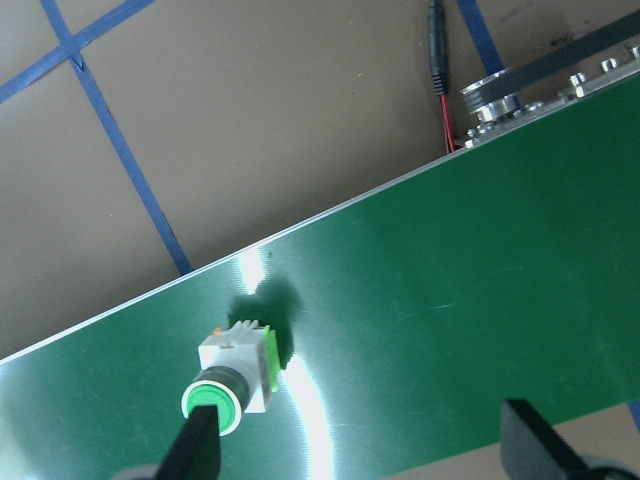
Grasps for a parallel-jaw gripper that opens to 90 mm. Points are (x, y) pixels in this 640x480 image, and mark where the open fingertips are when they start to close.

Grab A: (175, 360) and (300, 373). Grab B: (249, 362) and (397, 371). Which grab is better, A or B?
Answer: A

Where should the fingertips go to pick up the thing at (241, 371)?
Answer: [[184, 364], [290, 370]]

